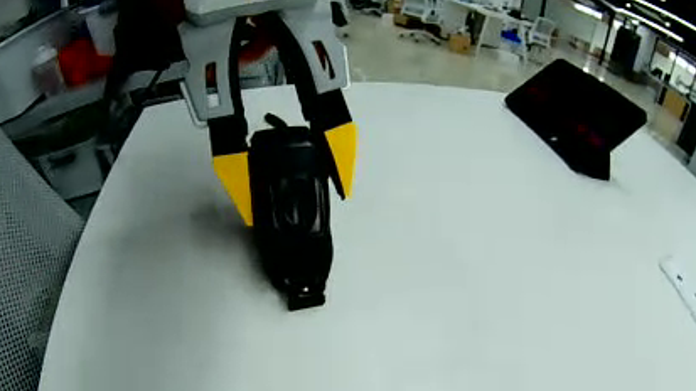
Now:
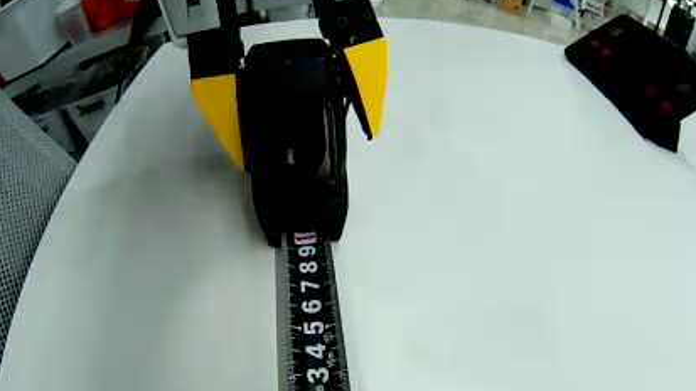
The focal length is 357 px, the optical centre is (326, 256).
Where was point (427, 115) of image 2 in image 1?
[386, 173]
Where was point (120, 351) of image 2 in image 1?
[152, 376]
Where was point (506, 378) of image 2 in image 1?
[463, 371]
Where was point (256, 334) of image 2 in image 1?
[268, 354]
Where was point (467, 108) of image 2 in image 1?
[419, 164]
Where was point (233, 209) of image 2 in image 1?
[234, 257]
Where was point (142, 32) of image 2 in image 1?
[116, 89]
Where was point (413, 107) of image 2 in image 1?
[374, 166]
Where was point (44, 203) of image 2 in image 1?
[55, 253]
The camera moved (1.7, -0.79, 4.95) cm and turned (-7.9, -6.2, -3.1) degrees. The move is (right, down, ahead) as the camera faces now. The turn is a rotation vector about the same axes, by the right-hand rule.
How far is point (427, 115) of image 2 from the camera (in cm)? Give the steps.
Match in image 1: (386, 173)
Lens distortion: too large to triangulate
Depth by eye ≈ 25.0 cm
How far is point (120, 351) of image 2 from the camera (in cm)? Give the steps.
Match in image 1: (152, 376)
Lens distortion: too large to triangulate
Depth by eye ≈ 14.8 cm
